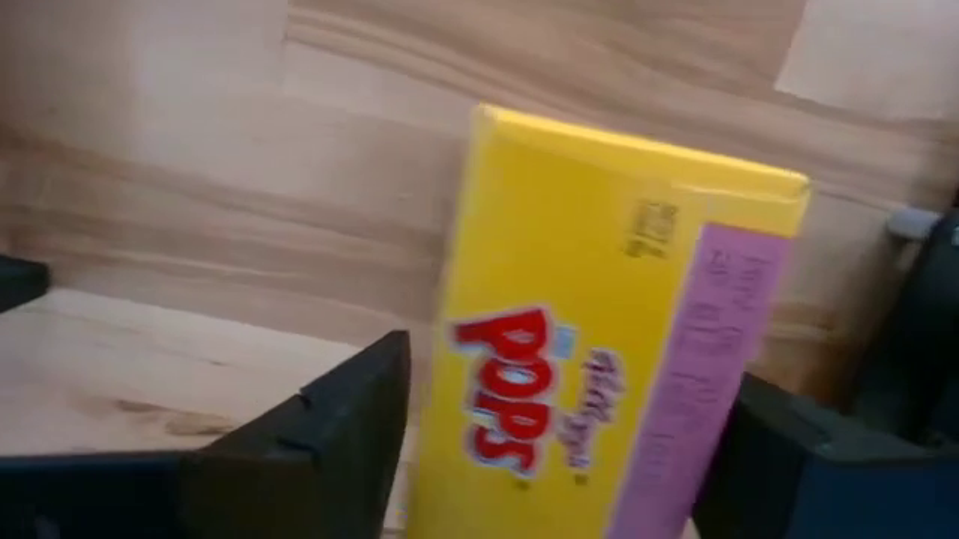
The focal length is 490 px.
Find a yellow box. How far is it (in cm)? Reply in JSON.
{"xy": [624, 231], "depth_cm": 6.1}
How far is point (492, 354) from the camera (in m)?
0.067
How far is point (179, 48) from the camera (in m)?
0.162
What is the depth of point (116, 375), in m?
0.197
